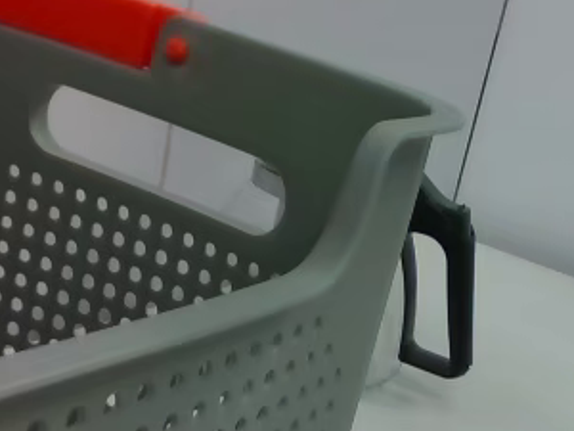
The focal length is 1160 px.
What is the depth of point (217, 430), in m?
0.274
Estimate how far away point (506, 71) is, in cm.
96.5
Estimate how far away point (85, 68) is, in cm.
42.3
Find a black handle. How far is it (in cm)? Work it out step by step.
Location: (441, 219)
Edge pixels: (435, 374), (440, 192)
Span in the image = √((440 - 435)² + (374 - 192)²) = 182 px
Physical span ≈ 10.0 cm
Depth = focal length × physical span / span in the image = 1160 × 10.0 / 182 = 63.7 cm
